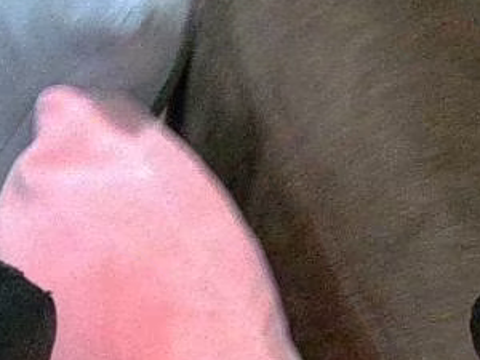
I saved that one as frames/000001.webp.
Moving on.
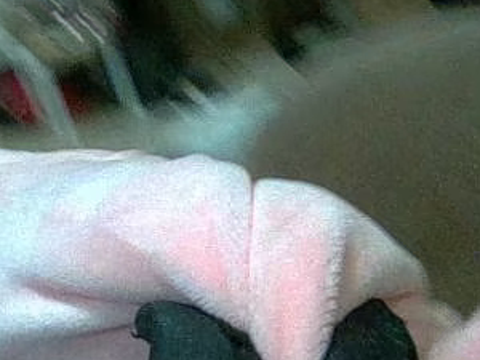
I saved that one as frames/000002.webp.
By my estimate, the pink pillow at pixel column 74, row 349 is 10.4 centimeters from the camera.
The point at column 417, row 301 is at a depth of 9.3 centimeters.
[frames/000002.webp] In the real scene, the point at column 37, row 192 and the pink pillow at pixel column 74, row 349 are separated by 2.8 centimeters, point to point.
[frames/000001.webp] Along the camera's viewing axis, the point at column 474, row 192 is 18.0 centimeters out.
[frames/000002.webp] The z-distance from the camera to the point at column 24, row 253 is 10.3 centimeters.
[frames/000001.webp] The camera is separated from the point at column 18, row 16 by 22.7 centimeters.
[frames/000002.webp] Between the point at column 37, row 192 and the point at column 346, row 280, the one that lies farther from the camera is the point at column 37, row 192.
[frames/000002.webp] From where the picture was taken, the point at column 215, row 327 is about 7.6 centimeters away.
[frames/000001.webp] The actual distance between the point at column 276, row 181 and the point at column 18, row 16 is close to 10.6 centimeters.
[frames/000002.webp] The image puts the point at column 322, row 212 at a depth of 7.9 centimeters.
